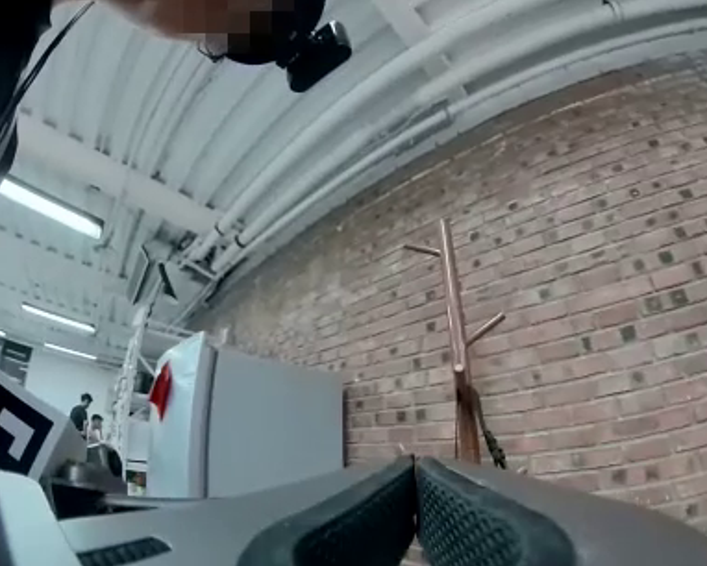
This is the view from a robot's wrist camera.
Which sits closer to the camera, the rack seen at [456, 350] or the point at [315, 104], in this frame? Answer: the rack seen at [456, 350]
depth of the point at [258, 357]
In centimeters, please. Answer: 80.6 centimeters
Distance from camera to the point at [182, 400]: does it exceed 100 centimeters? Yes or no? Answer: no
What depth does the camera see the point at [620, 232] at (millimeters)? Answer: 576 millimeters
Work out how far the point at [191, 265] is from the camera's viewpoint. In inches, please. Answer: 90.3 inches
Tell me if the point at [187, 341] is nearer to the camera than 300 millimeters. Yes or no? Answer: no
